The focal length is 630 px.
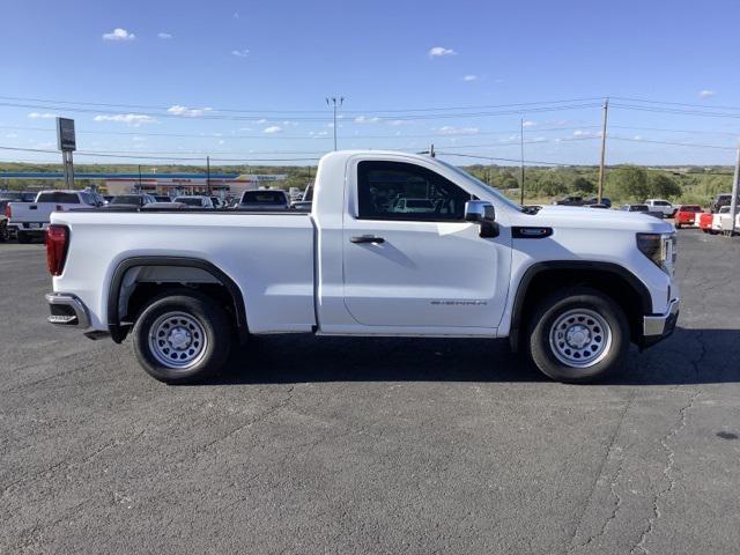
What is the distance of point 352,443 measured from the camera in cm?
435

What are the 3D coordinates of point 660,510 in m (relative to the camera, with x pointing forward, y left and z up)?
(3.45, -1.60, -1.28)

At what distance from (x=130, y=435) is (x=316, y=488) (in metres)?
1.62

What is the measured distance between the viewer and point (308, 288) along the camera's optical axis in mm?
5445

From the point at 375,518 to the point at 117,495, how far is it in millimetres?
1514

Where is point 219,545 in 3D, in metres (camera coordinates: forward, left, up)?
(3.12, 0.75, -1.33)

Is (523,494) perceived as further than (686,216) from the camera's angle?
No

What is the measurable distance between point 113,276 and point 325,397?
2111 mm

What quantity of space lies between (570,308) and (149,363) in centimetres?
375

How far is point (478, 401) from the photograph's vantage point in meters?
5.20

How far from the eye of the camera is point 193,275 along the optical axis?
5.64 metres

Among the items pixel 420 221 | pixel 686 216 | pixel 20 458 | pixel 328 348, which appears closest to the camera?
pixel 20 458

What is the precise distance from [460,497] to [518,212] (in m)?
2.79

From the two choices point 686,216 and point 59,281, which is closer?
point 59,281

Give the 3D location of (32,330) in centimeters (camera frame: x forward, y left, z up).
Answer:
(793, 426, -67)

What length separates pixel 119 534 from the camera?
10.5 ft

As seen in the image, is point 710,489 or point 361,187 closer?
point 710,489

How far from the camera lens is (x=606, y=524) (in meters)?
3.32

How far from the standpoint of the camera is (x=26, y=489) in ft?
12.2

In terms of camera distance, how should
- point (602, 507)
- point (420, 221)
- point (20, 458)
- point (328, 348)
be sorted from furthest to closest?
point (328, 348)
point (420, 221)
point (20, 458)
point (602, 507)

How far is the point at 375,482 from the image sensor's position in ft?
12.4

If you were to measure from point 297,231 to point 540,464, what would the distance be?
8.85ft

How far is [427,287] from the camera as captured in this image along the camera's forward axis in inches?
214
